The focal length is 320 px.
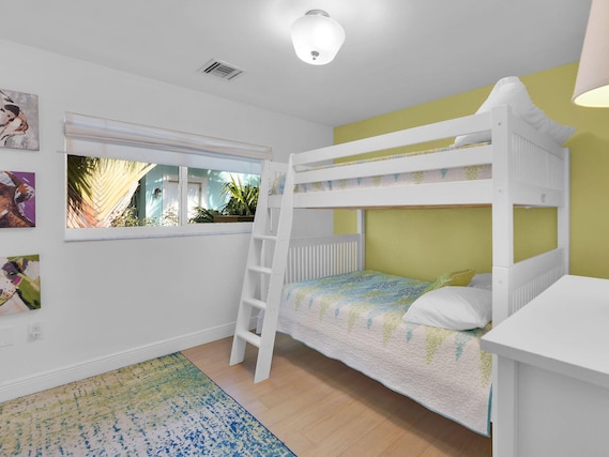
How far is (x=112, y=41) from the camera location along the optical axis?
201 centimetres

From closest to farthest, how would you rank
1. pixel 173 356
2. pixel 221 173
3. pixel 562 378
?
pixel 562 378 → pixel 173 356 → pixel 221 173

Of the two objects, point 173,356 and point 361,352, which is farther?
point 173,356

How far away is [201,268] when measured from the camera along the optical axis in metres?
2.88

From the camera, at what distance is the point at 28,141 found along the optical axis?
2069mm

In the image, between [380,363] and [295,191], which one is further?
[295,191]

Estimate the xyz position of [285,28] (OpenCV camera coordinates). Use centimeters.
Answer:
(-11, -112, 181)

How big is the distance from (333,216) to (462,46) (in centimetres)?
225

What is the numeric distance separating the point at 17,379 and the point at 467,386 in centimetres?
265

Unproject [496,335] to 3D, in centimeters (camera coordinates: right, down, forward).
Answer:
(44, 25, 73)

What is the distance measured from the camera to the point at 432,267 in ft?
9.69

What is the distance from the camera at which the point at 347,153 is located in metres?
2.01

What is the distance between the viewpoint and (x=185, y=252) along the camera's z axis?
9.13 ft

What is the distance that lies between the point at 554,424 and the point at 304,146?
3.23 metres

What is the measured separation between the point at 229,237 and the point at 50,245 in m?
1.30

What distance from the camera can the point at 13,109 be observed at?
2.02 meters

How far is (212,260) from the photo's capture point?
2937 millimetres

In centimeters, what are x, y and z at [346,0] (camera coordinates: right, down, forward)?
(20, -111, 156)

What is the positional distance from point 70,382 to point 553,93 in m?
3.92

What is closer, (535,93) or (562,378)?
(562,378)

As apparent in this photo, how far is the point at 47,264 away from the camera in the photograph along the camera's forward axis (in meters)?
2.18

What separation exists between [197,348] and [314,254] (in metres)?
1.31

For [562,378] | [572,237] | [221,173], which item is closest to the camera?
[562,378]
